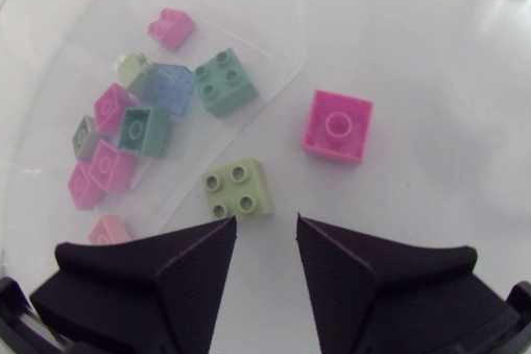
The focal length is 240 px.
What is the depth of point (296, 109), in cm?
14.2
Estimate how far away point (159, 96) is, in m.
0.147
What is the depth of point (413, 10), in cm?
12.9
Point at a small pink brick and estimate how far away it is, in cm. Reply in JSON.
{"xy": [114, 163], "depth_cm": 15.2}
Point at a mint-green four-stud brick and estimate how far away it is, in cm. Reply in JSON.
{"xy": [235, 183], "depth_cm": 12.4}
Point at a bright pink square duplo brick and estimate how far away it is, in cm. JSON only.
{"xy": [339, 116], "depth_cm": 11.4}
